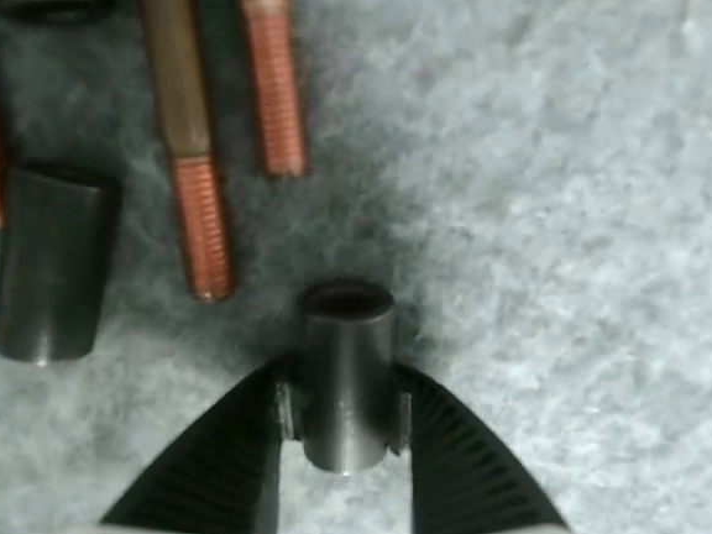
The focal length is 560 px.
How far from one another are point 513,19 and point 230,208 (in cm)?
6.1

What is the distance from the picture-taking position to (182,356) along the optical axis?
114 millimetres

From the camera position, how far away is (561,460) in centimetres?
11.9

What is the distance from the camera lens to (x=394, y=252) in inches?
4.24

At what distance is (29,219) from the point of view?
3.79 inches

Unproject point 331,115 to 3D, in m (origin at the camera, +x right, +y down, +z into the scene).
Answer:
(-0.004, -0.027, 0.101)

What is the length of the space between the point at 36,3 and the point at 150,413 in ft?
0.254

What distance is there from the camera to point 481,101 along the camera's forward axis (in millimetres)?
100

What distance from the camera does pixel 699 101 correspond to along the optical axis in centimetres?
9.9

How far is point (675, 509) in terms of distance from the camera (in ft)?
0.398

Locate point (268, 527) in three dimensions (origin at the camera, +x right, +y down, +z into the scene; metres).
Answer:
(-0.014, 0.042, 0.091)

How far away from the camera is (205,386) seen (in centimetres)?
11.6

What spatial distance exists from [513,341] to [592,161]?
38 millimetres

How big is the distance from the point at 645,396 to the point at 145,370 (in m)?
0.103

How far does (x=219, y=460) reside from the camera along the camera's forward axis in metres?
0.089

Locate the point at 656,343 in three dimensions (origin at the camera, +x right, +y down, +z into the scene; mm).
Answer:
(61, 15, 111)

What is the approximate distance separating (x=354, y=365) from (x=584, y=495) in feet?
0.212
